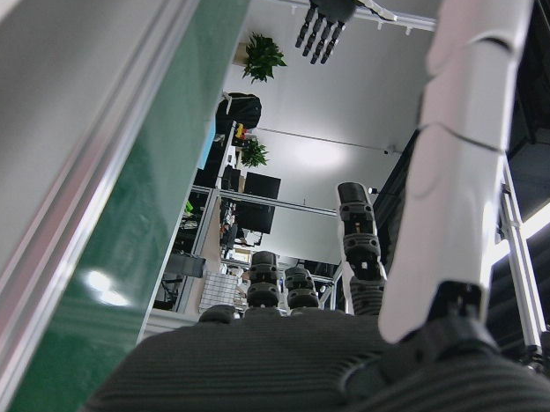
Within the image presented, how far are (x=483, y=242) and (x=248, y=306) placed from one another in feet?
0.524

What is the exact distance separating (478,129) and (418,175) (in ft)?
0.043

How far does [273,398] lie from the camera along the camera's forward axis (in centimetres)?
7.1

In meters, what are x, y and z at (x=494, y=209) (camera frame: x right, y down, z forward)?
(0.039, 0.001, 0.073)

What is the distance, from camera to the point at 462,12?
83 mm

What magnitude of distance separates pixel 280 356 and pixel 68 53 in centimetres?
87.9

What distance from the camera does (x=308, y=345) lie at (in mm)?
83

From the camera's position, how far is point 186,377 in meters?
0.077

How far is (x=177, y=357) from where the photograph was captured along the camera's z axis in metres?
0.081

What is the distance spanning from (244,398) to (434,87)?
0.070 metres

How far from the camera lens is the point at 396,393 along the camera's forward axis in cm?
6.3

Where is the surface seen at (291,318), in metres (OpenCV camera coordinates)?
(0.004, 0.026, 0.095)

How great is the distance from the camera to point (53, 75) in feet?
2.487

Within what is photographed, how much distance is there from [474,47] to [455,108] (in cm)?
1.3

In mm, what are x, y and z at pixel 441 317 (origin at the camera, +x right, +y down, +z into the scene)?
(28, 19, 68)

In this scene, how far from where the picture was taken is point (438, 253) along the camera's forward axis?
7.0 centimetres

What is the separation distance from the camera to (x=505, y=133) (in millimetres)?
76

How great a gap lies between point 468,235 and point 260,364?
0.045 meters

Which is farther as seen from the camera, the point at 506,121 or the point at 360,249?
the point at 360,249

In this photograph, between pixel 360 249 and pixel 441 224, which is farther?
pixel 360 249
